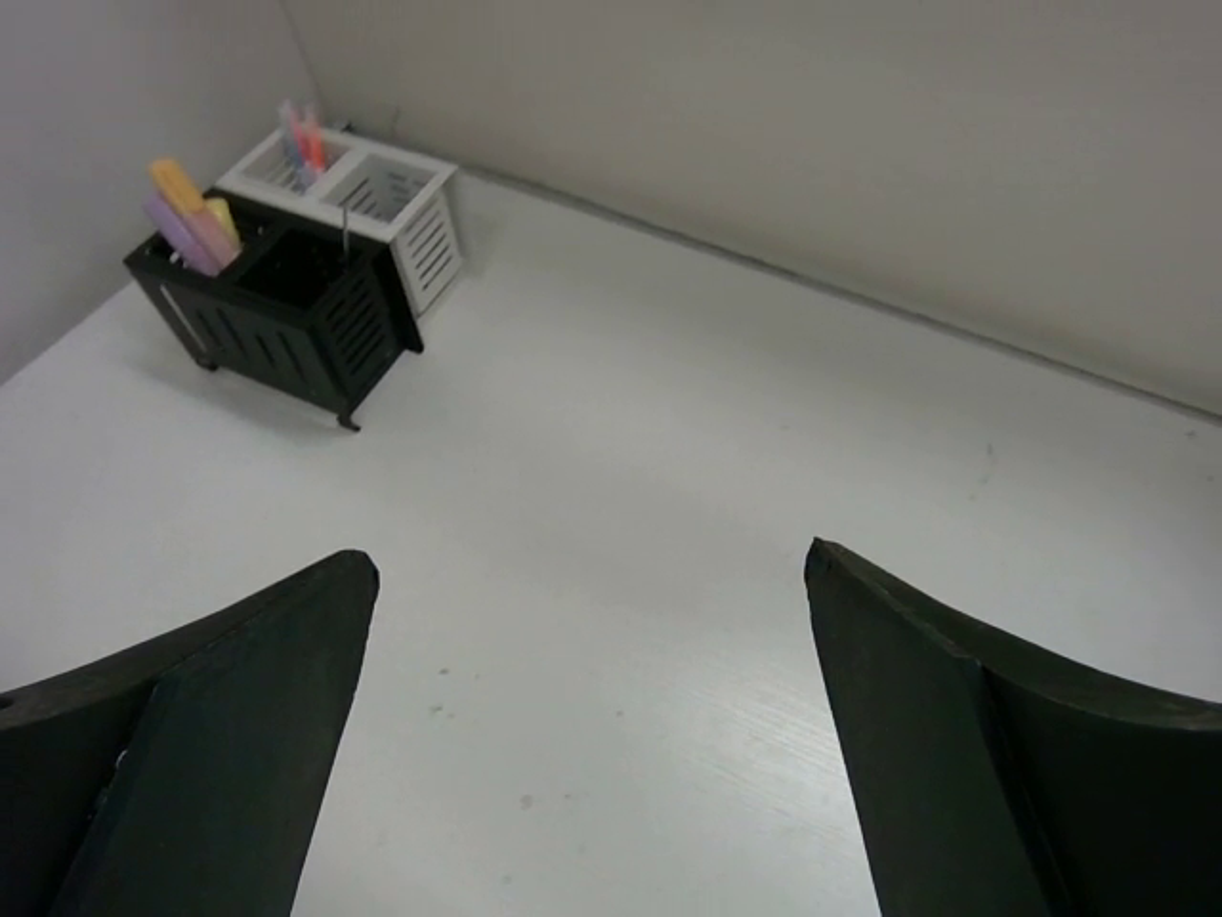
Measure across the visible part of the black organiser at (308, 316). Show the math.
Actual span: about 14.6 cm
Edges: (244, 374), (308, 220)
Span in the image = sqrt((308 - 244)^2 + (374 - 220)^2) = 167 px
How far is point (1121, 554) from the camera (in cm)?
57.8
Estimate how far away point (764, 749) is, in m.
0.50
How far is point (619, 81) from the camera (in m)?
0.71
